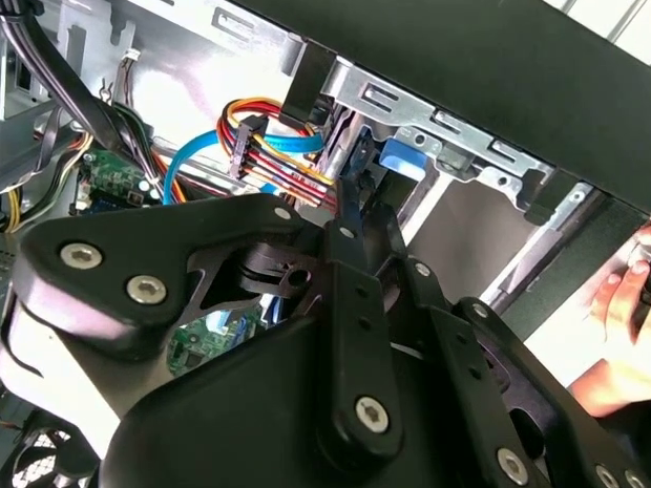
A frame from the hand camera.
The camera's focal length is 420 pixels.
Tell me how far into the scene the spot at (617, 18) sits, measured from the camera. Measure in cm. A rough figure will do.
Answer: 27
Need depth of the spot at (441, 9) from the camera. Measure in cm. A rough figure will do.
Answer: 11
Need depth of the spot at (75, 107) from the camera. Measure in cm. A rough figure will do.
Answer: 17
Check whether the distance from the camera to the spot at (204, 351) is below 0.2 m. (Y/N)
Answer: N
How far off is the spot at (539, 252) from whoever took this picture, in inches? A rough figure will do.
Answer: 6
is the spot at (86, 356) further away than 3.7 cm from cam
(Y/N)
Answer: Y
